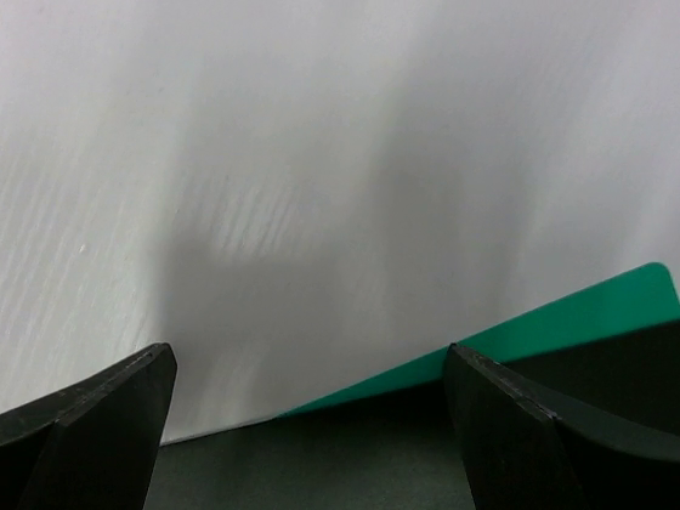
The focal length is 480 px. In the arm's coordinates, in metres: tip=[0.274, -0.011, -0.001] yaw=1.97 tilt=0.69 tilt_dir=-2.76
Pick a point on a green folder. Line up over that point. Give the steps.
Green folder: at (639, 298)
Going straight down, the gripper lands at: (306, 354)
Offset right in the picture ≈ 0.103 m
Offset up in the picture ≈ 0.016 m
Picture right, in the arm's axes = (cos(yaw), sin(yaw)) = (cos(1.97), sin(1.97)) = (-0.389, 0.921)
Picture up, in the arm's axes = (-sin(yaw), cos(yaw)) = (-0.921, -0.389)
Move = offset right * picture right + offset up * picture up = 0.103 * (-0.389, 0.921) + 0.016 * (-0.921, -0.389) = (-0.055, 0.089) m
Goal = tip + move = (0.274, -0.011) + (-0.055, 0.089) = (0.219, 0.078) m
Length of the move = sqrt((-0.055)^2 + 0.089^2) = 0.105 m
Already lined up (within 0.02 m)? 0.105 >= 0.02, so no
